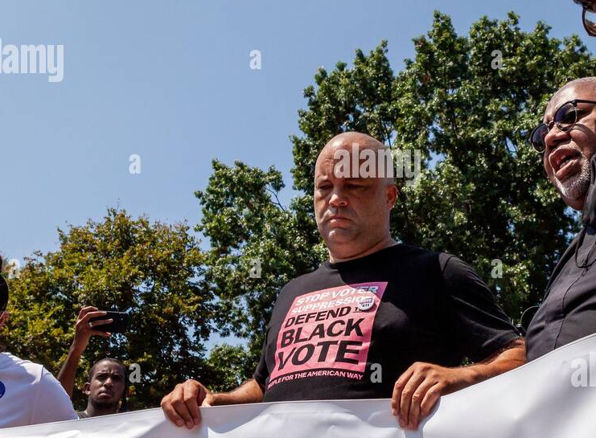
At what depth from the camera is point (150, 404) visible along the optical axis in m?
23.9

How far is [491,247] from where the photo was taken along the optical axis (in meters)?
19.1

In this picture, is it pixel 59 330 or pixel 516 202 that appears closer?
pixel 516 202

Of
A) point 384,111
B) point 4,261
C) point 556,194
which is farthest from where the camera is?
point 384,111

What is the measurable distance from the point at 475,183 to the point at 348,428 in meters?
16.3

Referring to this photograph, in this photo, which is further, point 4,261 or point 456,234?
point 456,234

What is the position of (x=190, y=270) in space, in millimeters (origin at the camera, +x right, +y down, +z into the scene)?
(-3400, 1633, 27982)

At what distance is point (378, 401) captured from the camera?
314 centimetres

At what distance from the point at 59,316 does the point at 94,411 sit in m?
20.4

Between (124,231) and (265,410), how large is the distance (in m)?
26.4

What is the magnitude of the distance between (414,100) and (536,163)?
128 inches

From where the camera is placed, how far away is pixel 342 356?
3.41 metres

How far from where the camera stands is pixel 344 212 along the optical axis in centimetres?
406

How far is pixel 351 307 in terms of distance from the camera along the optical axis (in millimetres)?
3577

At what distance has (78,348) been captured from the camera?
609cm

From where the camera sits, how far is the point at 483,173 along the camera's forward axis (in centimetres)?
1920

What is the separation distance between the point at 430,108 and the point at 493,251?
3661 mm

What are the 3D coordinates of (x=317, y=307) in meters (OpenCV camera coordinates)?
(0.08, 0.38, 3.71)

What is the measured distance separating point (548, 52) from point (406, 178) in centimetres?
521

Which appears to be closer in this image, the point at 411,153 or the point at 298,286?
the point at 298,286

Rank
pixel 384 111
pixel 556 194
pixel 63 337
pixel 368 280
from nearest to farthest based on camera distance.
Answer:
pixel 368 280, pixel 556 194, pixel 384 111, pixel 63 337

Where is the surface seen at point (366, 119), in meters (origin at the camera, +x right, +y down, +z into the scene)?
(1.68, -2.45, 21.13)

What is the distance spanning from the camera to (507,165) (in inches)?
762
